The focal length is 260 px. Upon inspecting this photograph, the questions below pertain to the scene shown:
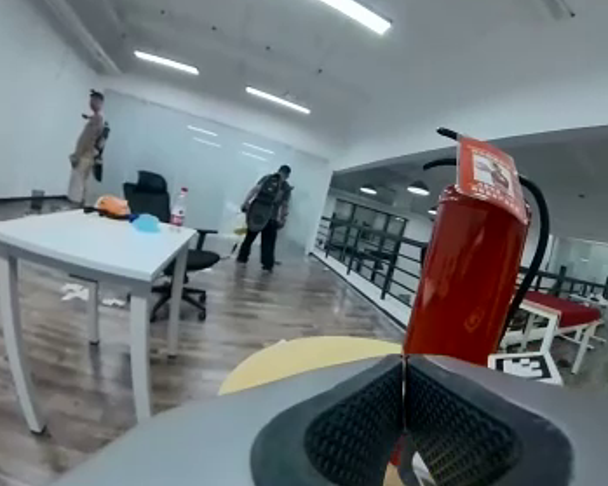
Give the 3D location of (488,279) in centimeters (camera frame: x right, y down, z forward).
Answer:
(21.2, 4.8, 25.8)

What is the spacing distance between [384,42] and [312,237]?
4121 mm

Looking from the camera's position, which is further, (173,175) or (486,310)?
(173,175)

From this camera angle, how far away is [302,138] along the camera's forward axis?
5836mm

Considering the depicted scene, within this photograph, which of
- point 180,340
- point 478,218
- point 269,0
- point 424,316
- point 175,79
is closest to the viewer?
point 478,218

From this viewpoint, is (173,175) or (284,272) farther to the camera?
(173,175)

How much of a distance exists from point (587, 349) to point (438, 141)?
3.764 metres

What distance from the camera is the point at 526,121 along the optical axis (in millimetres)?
1580

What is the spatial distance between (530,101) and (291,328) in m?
2.980

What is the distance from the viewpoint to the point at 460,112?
2.422 meters

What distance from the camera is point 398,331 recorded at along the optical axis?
2.606m

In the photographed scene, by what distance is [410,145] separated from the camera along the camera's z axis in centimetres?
331.4

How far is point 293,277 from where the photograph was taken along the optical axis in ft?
13.216

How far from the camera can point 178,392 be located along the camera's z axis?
133.2cm

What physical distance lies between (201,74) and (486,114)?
18.554 ft

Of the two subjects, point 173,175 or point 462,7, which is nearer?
point 462,7

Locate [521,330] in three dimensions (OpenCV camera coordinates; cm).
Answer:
(283.7, 128.6, 267.7)

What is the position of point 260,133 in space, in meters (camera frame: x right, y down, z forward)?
(-1.023, -2.323, 5.676)

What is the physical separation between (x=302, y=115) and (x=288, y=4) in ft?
9.023

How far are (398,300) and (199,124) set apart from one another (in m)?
5.164

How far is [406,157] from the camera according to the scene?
3437 millimetres

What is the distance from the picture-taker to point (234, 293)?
2.937 metres

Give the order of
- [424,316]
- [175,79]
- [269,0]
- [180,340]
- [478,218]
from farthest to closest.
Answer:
[175,79] > [269,0] > [180,340] > [424,316] > [478,218]
